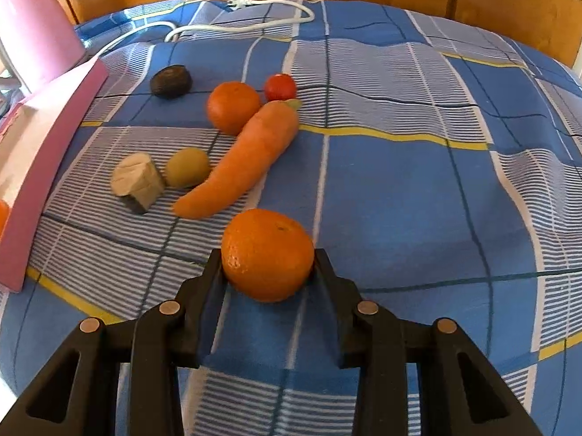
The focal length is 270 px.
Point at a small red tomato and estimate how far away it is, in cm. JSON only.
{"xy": [279, 86], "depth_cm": 19.8}
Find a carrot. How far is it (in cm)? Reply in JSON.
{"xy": [267, 135], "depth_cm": 15.9}
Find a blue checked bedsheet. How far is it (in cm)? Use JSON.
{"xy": [456, 174], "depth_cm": 14.8}
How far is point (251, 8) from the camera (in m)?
0.345
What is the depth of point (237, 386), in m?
0.094
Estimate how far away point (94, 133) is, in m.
0.226
